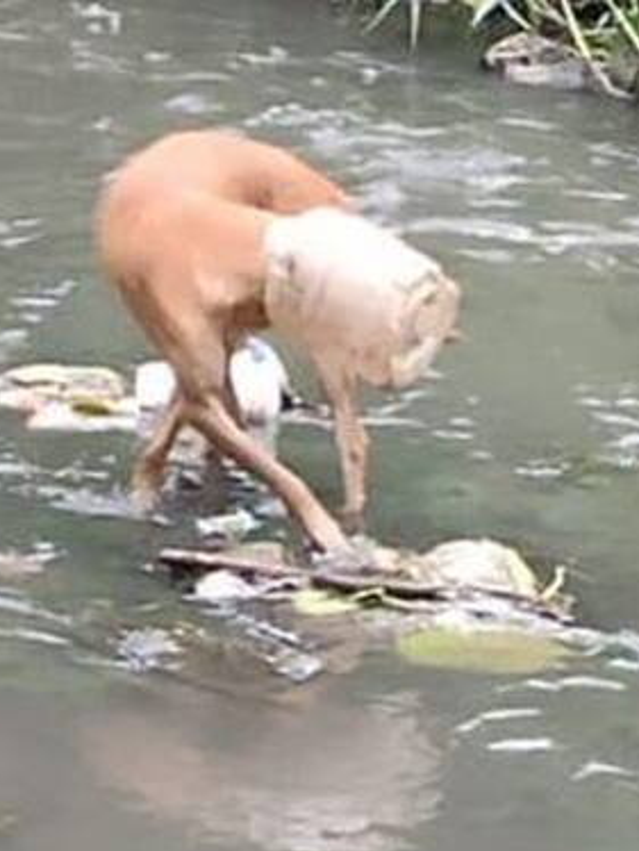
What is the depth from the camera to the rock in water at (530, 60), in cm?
1114.1
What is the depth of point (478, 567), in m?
5.97
